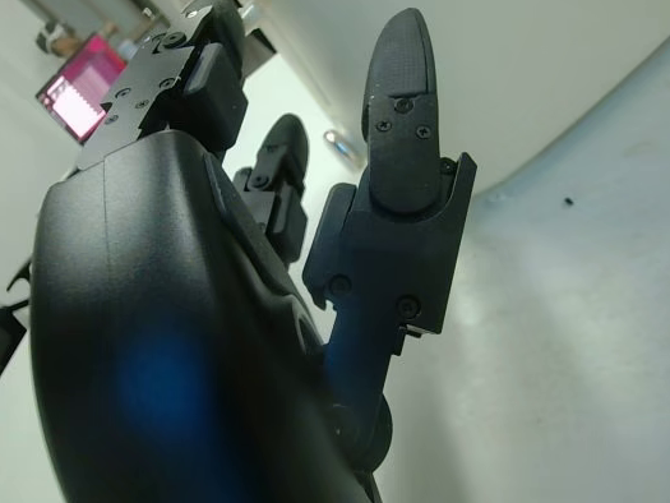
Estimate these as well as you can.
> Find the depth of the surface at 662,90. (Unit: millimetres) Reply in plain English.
The surface at 662,90 is at a depth of 148 millimetres.
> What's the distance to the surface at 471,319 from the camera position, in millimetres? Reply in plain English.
The distance between the lens and the surface at 471,319 is 144 millimetres.
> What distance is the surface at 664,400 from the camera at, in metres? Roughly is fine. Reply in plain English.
From where the picture was taken, the surface at 664,400 is about 0.10 metres away.
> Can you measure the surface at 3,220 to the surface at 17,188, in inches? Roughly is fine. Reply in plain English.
As the crow flies, the surface at 3,220 to the surface at 17,188 is 6 inches.
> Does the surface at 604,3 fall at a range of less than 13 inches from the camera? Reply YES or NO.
YES
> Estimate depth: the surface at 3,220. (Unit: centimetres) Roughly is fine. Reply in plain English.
The camera sees the surface at 3,220 at a depth of 152 centimetres.
